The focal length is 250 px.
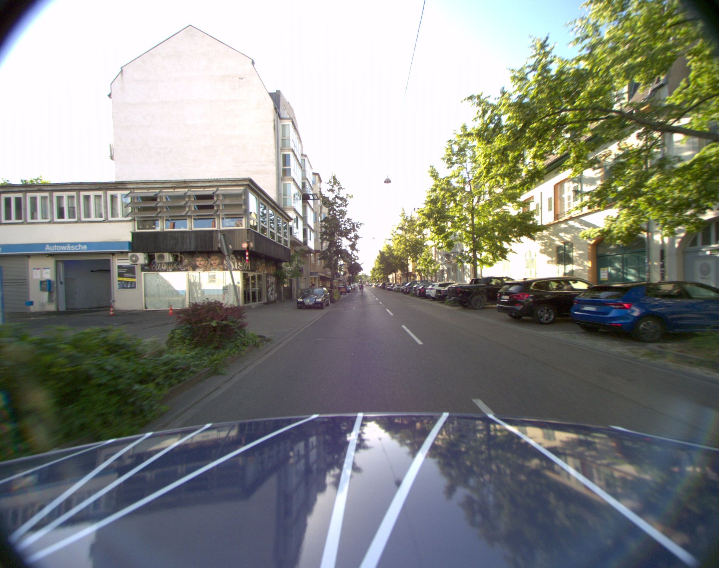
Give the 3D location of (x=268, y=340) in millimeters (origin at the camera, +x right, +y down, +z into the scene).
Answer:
(-2833, 1643, 7725)

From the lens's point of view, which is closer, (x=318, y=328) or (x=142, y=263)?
(x=318, y=328)

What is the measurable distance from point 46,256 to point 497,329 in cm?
2309

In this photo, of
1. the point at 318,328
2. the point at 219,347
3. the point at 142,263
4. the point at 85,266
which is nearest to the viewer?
the point at 219,347

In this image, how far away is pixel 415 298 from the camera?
85.5 feet

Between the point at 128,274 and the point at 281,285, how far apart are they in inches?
398

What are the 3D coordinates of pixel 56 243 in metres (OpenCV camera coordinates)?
(-16.71, -2.40, 13.88)

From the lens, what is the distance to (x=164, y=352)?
4.77 metres

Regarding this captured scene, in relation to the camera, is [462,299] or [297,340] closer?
[297,340]

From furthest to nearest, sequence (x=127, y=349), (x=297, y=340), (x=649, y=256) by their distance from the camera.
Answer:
(x=649, y=256) > (x=297, y=340) > (x=127, y=349)

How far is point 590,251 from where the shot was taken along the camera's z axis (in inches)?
546

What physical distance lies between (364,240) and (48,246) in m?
24.8

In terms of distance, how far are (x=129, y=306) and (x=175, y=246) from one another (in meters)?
4.53

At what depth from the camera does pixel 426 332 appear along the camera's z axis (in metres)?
8.56

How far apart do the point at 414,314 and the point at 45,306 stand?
2092 cm

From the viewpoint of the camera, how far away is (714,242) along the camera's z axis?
915 centimetres

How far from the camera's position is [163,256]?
13.9m

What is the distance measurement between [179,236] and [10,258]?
400 inches

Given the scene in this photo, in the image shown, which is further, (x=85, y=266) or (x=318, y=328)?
(x=85, y=266)

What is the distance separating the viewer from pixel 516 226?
15642mm

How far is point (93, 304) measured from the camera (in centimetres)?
1694

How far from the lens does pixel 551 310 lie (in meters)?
8.69

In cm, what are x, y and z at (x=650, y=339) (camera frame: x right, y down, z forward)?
(673, 121, 586)
